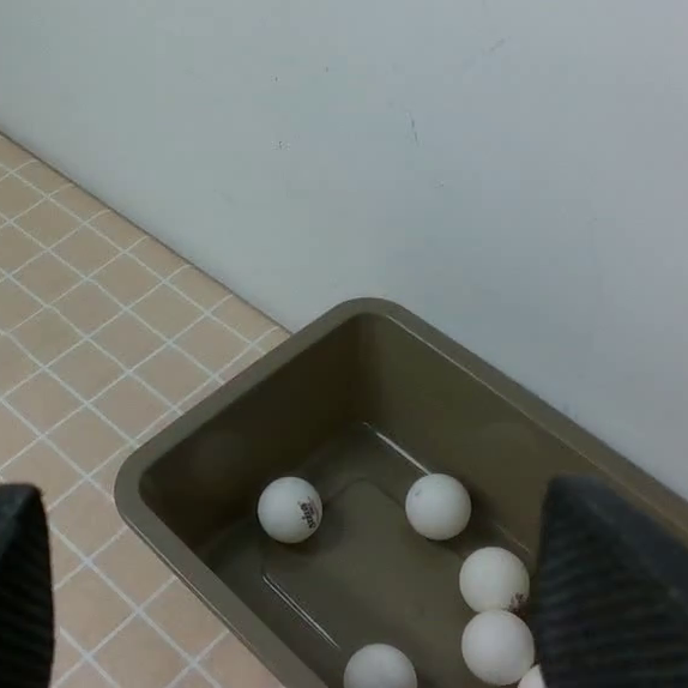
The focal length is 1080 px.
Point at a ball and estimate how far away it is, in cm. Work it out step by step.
Location: (288, 500)
Endpoints: (266, 486), (312, 532)
Apparent size = sqrt((312 - 266)^2 + (532 - 486)^2) = 65 px
Physical size ≈ 3.9 cm
Distance = focal length * physical size / apparent size = 1080 * 3.9 / 65 = 64.8 cm
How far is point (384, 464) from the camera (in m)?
0.726
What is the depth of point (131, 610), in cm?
65.6
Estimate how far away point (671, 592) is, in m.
0.087
